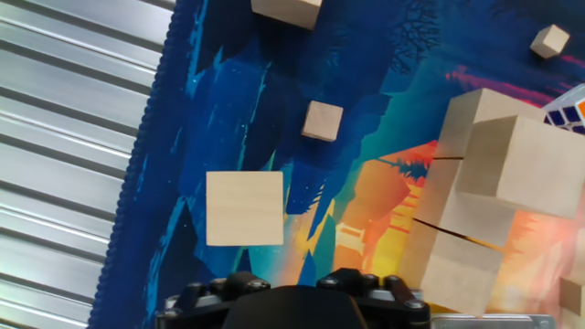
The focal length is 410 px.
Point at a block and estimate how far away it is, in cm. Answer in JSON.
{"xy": [244, 192], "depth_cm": 32.8}
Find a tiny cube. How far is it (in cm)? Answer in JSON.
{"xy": [324, 113], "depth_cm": 36.2}
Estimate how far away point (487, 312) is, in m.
0.41
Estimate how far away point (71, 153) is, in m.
0.38
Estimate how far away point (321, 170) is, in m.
0.39
